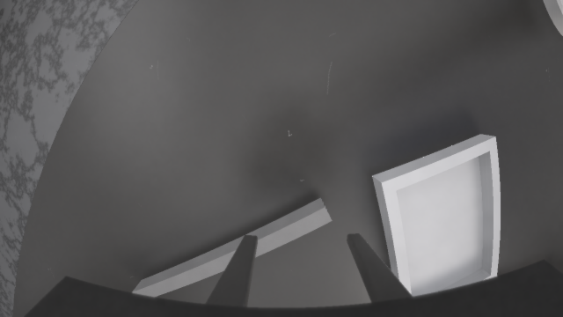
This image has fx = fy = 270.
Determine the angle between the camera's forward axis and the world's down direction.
Roughly 10 deg.
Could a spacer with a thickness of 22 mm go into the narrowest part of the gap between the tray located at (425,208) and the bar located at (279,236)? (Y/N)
Y.
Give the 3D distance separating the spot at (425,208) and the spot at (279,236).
Roughly 102 mm.
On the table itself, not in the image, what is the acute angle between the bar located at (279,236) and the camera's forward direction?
Roughly 63 deg.
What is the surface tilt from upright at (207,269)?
Roughly 90 deg.
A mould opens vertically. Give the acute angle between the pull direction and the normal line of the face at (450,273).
Roughly 0 deg.
